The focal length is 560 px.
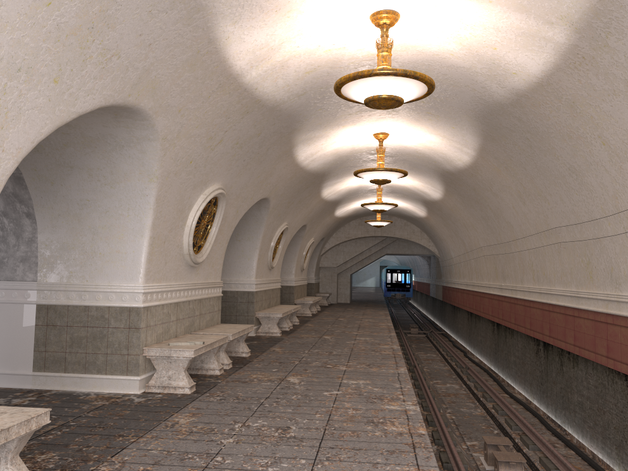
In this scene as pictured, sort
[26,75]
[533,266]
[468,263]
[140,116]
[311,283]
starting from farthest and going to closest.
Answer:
[311,283], [468,263], [533,266], [140,116], [26,75]

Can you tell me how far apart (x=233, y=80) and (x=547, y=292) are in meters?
6.51

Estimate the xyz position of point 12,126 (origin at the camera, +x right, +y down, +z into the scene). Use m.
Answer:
(-2.01, -0.73, 3.75)

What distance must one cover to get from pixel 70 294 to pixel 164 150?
6.85ft

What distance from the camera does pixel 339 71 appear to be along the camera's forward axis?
706cm

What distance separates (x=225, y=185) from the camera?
8.34m

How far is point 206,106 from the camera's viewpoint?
6.09m

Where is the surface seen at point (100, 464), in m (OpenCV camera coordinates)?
(-1.52, 1.64, 4.02)

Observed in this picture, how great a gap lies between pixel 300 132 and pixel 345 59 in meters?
2.41

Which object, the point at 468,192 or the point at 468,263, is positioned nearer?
the point at 468,192

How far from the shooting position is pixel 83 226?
6512 mm

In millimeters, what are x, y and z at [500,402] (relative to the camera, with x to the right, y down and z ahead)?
(3430, 3080, 10339)

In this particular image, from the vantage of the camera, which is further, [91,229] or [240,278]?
[240,278]

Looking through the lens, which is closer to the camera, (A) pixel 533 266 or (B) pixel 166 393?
(B) pixel 166 393

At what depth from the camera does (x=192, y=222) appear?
7566 millimetres

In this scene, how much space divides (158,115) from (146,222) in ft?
4.82

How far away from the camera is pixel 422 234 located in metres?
24.5

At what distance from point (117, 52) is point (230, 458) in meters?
3.19

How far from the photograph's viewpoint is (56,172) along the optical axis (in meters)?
6.24

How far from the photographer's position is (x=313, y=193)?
46.5 feet

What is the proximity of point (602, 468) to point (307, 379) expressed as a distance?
3816 mm

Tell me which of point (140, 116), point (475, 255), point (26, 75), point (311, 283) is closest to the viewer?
point (26, 75)

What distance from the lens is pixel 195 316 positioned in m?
8.35
